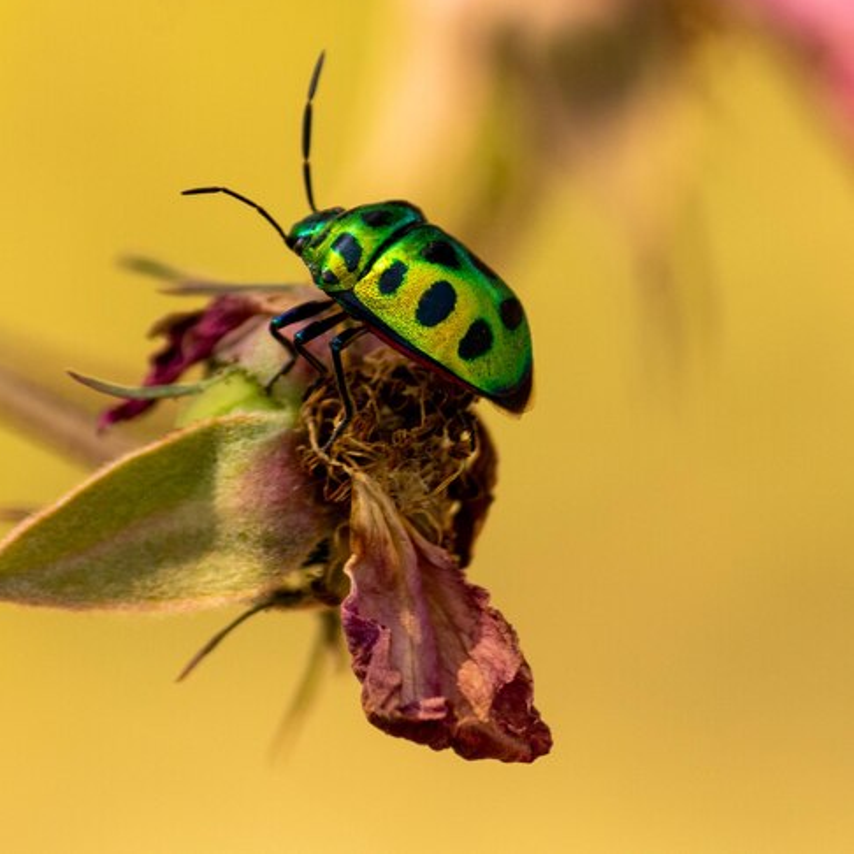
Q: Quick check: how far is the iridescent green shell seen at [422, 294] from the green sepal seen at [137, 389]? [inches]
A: 0.5 inches
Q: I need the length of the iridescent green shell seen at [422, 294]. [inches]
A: 0.5 inches
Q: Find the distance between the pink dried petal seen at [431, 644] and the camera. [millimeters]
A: 111 millimeters
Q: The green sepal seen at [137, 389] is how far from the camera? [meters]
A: 0.115 meters
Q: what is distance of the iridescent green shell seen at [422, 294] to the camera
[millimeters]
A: 114 millimeters
